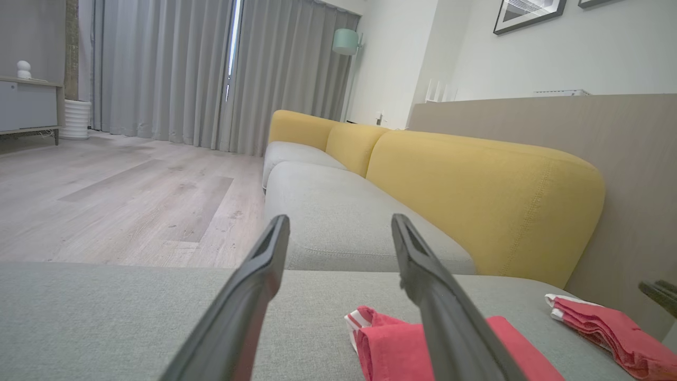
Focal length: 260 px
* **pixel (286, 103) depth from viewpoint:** 340cm.
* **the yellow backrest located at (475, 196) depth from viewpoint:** 82cm.
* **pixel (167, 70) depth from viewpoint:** 296cm.
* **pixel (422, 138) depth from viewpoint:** 121cm.
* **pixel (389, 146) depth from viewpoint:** 147cm.
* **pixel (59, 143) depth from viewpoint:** 207cm.
